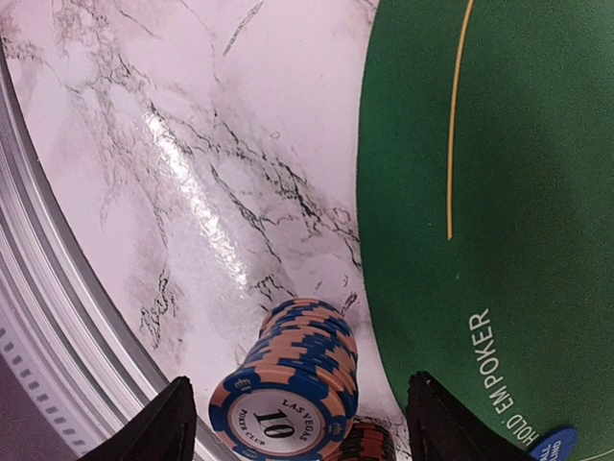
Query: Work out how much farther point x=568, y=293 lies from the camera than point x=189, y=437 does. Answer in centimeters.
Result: Around 4.2 centimetres.
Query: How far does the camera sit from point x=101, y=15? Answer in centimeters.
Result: Around 11.9 centimetres.
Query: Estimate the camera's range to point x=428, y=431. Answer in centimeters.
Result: Around 7.7 centimetres.
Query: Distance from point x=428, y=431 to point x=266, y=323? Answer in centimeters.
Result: Around 8.0 centimetres.
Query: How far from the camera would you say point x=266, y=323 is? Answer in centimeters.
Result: Around 13.6 centimetres.
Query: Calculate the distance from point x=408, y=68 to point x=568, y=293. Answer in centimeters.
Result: Around 13.3 centimetres.
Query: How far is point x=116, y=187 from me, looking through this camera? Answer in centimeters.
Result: Around 13.2 centimetres.
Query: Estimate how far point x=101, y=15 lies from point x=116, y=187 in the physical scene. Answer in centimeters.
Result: Around 8.8 centimetres.
